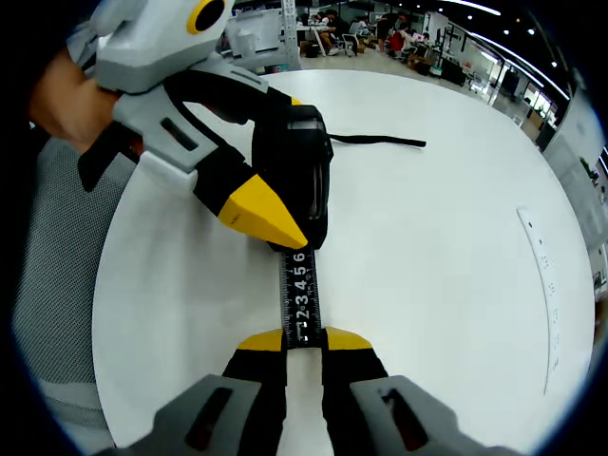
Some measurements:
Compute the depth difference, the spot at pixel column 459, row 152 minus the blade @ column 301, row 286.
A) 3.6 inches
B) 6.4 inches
A

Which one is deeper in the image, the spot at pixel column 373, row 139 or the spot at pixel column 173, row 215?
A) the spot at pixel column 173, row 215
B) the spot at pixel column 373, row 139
B

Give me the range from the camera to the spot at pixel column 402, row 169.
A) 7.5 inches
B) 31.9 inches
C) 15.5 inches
A

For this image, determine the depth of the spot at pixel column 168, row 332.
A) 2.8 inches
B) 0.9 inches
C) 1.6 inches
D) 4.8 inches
D

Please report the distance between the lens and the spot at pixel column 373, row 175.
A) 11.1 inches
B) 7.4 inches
B

